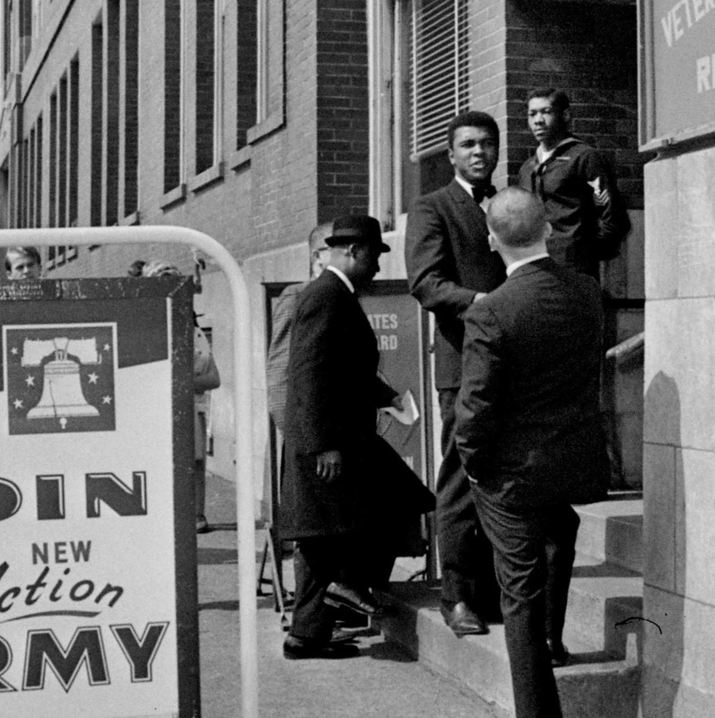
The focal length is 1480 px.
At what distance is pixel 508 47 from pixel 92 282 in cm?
490

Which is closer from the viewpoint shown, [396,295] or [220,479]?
[396,295]

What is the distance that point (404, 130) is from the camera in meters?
10.4

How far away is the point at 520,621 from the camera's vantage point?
4.86m

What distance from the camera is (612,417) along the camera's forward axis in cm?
761

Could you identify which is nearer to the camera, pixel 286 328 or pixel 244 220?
pixel 286 328

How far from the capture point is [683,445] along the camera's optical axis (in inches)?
201

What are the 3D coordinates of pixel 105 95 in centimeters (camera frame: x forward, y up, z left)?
(2238, 401, 384)

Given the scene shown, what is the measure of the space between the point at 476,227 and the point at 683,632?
6.17 ft

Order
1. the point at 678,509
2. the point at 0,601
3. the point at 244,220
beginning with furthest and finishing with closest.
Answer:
1. the point at 244,220
2. the point at 678,509
3. the point at 0,601

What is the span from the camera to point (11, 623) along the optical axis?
3383mm

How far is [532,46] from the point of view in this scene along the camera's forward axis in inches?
313

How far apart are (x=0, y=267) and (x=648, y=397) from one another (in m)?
6.53

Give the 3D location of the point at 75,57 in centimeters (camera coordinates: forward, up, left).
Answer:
(2622, 539, 505)

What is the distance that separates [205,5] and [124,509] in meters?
12.9

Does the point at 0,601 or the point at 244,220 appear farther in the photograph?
the point at 244,220

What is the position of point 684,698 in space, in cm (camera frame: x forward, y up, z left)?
(507, -115, -111)

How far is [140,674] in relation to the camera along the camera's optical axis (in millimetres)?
3452

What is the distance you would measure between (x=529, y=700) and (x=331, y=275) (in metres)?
2.28

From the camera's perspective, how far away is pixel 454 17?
30.8 feet

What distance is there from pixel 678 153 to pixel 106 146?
1782 cm

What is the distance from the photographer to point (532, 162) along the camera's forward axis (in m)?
6.83

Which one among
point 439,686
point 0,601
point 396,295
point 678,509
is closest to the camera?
point 0,601
